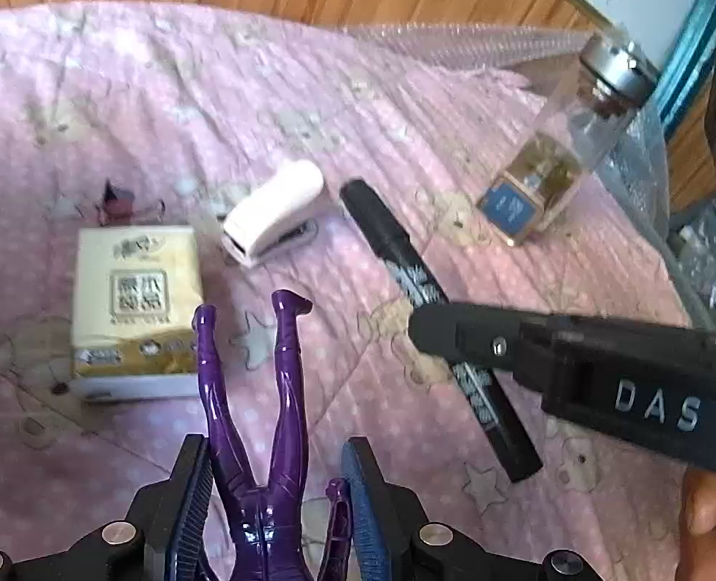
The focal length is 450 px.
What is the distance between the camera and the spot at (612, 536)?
21.7 cm

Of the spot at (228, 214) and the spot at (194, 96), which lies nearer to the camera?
The spot at (228, 214)

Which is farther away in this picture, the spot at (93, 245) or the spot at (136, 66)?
The spot at (136, 66)

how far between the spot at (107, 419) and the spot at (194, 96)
25.4 cm

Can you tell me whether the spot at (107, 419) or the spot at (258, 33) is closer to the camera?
The spot at (107, 419)

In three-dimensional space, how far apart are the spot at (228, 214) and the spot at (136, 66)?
19.8 cm

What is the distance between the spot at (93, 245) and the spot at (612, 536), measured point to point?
32.6 cm

